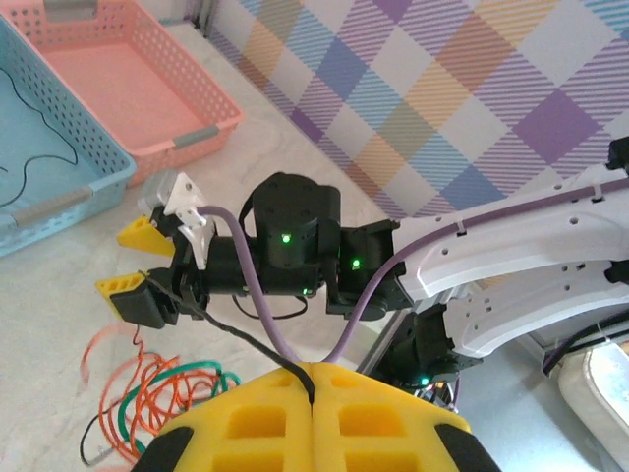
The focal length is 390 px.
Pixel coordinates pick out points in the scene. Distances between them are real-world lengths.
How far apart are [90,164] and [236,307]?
0.28m

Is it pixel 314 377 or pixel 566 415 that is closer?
pixel 314 377

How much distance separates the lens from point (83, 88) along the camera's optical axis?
0.59 metres

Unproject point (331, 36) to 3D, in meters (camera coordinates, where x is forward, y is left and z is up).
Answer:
(0.734, -0.044, 0.383)

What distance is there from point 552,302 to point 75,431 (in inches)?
19.05

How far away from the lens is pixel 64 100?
1.617 feet

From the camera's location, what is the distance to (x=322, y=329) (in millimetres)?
566

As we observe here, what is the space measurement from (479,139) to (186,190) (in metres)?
0.55

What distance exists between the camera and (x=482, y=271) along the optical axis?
32.2 cm

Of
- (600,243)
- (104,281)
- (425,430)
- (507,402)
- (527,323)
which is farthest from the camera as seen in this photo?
(507,402)

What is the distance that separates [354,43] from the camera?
0.72 metres

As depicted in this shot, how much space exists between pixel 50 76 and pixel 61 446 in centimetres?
43.4

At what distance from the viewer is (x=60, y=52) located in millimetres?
604

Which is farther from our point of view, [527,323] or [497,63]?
[497,63]

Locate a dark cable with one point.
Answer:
[221, 324]

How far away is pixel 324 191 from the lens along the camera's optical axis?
0.31 m

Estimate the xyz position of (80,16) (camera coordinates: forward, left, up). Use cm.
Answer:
(58.9, 35.3, 34.1)

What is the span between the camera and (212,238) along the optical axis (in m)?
0.36
